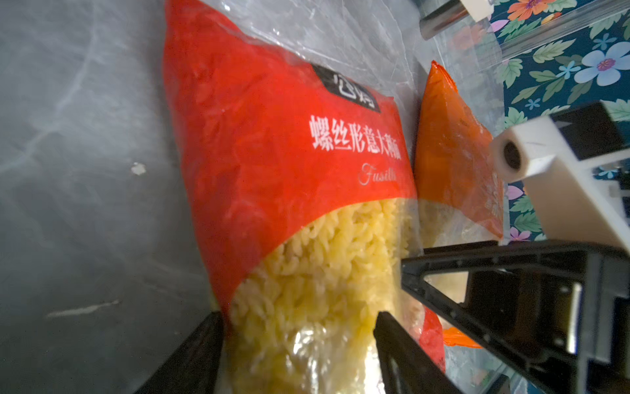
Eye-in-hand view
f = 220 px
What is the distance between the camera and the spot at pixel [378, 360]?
9.3 centimetres
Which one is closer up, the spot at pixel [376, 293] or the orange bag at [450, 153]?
the spot at pixel [376, 293]
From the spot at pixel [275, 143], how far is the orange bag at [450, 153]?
21.5 centimetres
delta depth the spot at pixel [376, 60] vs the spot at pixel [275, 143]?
12.8 centimetres
